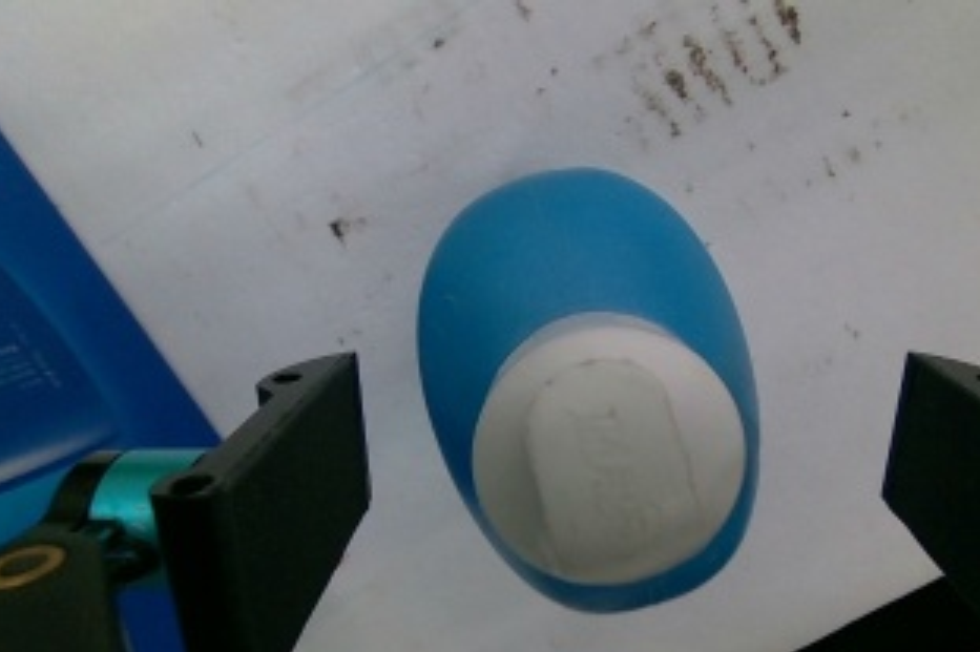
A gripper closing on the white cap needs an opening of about 3.3 cm.
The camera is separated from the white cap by 8.1 cm.
